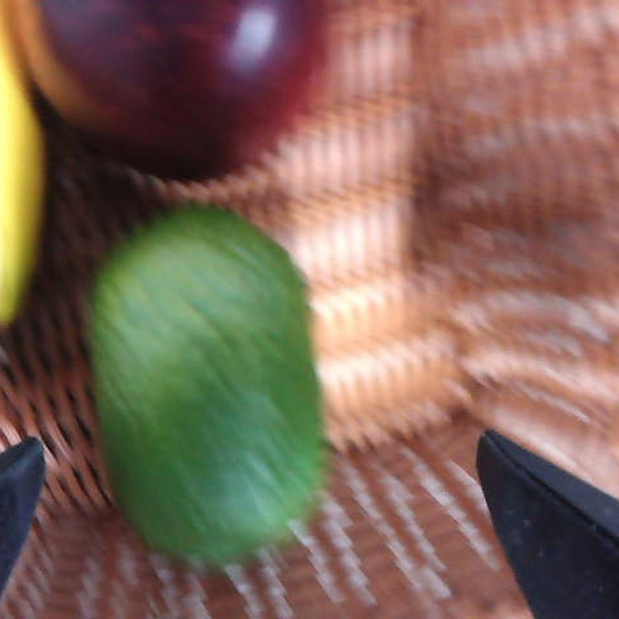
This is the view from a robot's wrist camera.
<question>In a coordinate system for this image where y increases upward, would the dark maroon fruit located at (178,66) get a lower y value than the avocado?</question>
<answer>no</answer>
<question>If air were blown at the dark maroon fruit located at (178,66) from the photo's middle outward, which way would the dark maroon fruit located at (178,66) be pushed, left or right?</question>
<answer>left</answer>
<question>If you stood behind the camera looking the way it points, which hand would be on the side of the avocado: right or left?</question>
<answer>left</answer>
